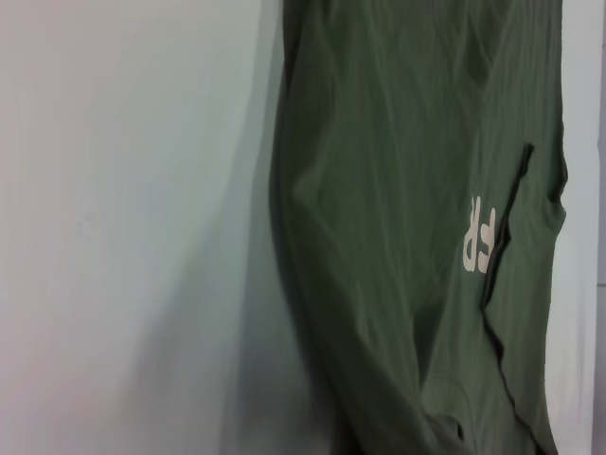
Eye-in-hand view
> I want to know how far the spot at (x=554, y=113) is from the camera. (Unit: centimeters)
55.8 cm
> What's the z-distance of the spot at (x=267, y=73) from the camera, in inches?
7.5 in
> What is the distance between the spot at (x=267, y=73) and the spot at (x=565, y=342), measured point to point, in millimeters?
543 mm
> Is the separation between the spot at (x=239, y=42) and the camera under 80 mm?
nope
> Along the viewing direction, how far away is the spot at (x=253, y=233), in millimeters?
184 mm
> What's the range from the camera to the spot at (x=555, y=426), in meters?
0.568 m
